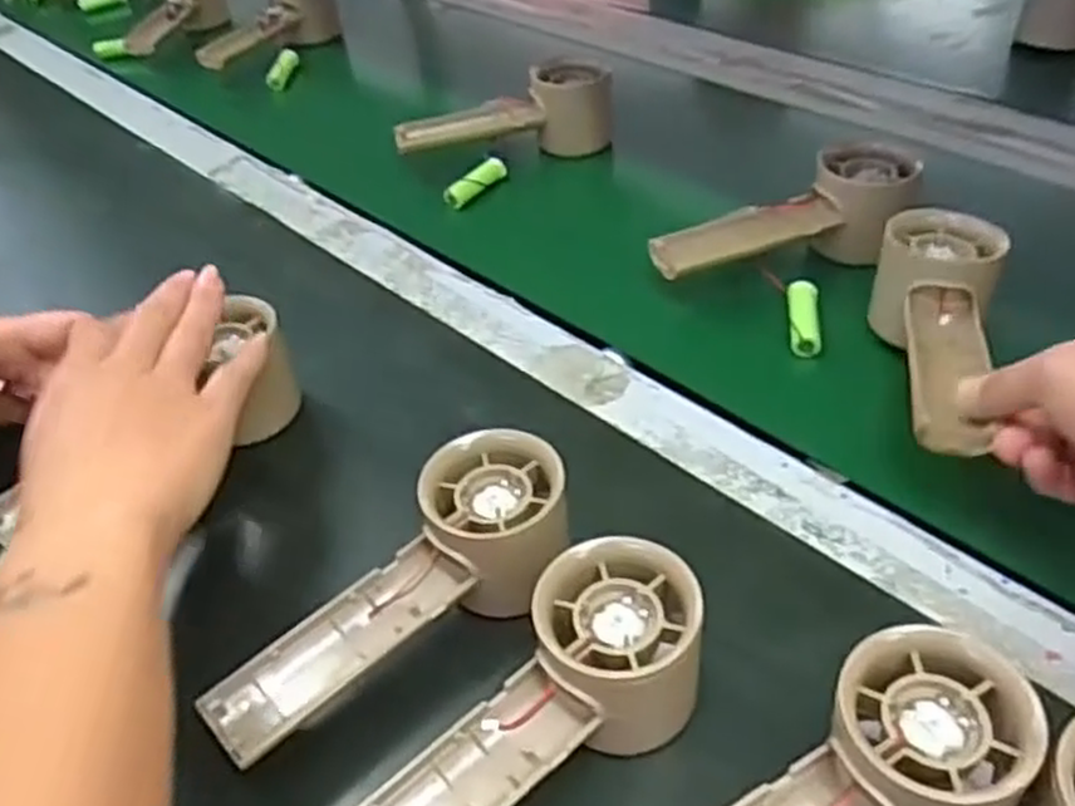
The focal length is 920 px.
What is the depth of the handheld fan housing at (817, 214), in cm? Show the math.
Endpoints: (650, 258), (922, 162)
Physical size ≈ 16.6 cm
Apparent size = √((922 − 650)² + (258 − 162)²) = 288 px
Depth = focal length × physical size / apparent size = 920 × 16.6 / 288 = 53.0 cm
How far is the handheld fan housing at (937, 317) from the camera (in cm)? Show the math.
Endpoints: (947, 209), (927, 450)
Physical size ≈ 11.4 cm
Apparent size = √((947 − 927)² + (450 − 209)²) = 242 px
Depth = focal length × physical size / apparent size = 920 × 11.4 / 242 = 43.3 cm
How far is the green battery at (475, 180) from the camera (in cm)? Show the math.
Endpoints: (446, 203), (504, 162)
Physical size ≈ 4.9 cm
Apparent size = √((504 − 446)² + (203 − 162)²) = 71 px
Depth = focal length × physical size / apparent size = 920 × 4.9 / 71 = 63.5 cm
